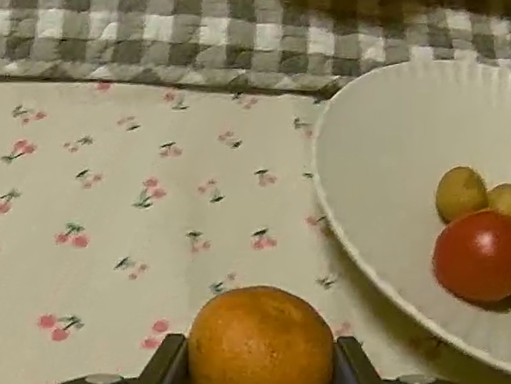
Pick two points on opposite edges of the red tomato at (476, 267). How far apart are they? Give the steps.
Actual span: about 3.7 cm
Endpoints: (466, 301), (494, 212)
Span in the image = sqrt((494 - 466)^2 + (301 - 212)^2) = 93 px
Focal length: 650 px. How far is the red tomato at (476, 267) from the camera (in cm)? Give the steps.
Distance from the camera = focal length * actual span / span in the image = 650 * 3.7 / 93 = 25.9 cm
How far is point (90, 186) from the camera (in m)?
0.302
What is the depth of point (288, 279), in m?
0.279
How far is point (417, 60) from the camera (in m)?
0.378
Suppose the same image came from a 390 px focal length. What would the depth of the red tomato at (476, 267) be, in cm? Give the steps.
Distance from the camera = focal length * actual span / span in the image = 390 * 3.7 / 93 = 15.5 cm
